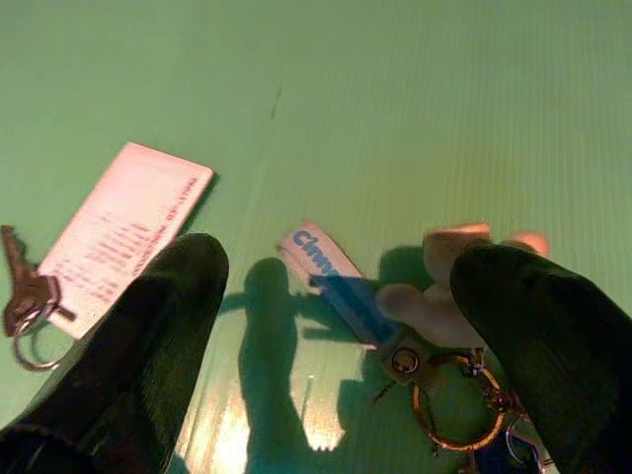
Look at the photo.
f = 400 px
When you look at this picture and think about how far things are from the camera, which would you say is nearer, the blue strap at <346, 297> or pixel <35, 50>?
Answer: The blue strap at <346, 297>
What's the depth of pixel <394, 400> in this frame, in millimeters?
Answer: Roughly 119 millimeters
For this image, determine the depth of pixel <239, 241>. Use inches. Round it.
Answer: Roughly 6 inches
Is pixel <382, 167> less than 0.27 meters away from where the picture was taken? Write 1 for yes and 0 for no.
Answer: 1
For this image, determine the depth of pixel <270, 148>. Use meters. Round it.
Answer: Roughly 0.16 meters
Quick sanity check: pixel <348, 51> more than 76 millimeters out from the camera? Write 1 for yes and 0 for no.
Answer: 1
